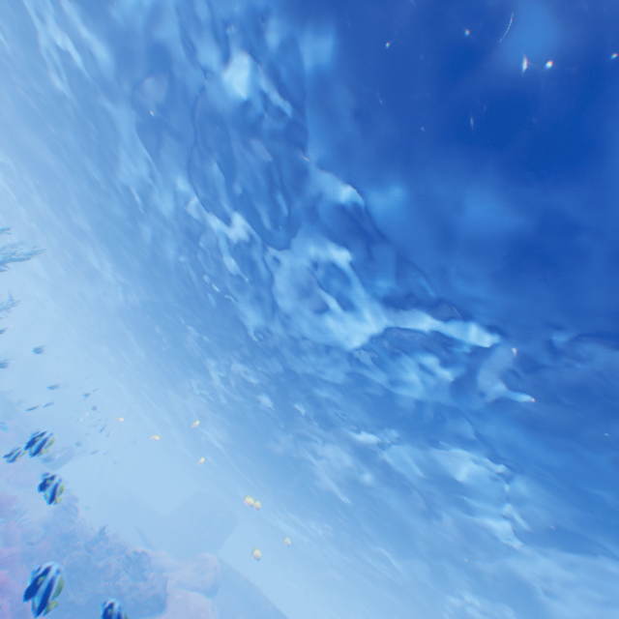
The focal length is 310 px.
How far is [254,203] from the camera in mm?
11539

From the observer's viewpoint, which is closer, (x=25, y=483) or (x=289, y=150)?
(x=289, y=150)

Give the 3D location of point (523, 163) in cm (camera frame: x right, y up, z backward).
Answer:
(460, 313, -664)

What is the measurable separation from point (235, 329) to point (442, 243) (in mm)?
12142

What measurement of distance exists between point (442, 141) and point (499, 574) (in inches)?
798

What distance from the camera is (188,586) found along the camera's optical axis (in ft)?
64.0

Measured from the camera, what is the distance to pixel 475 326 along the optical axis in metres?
9.24

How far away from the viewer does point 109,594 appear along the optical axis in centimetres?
1428

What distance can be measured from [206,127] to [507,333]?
11.8 meters

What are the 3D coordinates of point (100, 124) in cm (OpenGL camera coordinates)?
(-964, 852, -1424)

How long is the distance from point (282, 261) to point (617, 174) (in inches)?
374

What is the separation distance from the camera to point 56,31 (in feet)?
41.2

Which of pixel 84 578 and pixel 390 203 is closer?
pixel 390 203

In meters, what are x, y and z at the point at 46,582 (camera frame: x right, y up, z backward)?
(-4.32, -4.50, -5.09)

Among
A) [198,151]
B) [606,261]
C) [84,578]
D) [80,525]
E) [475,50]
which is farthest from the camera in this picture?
[80,525]

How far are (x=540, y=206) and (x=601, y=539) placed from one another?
12208mm

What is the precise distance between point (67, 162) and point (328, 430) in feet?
70.8

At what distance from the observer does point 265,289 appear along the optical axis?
45.7 feet

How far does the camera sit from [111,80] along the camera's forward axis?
12305 millimetres

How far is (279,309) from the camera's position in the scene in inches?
558

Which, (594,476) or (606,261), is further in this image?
(594,476)

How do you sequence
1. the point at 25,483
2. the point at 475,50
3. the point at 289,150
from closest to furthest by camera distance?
the point at 475,50, the point at 289,150, the point at 25,483

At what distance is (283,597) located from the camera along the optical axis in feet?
225
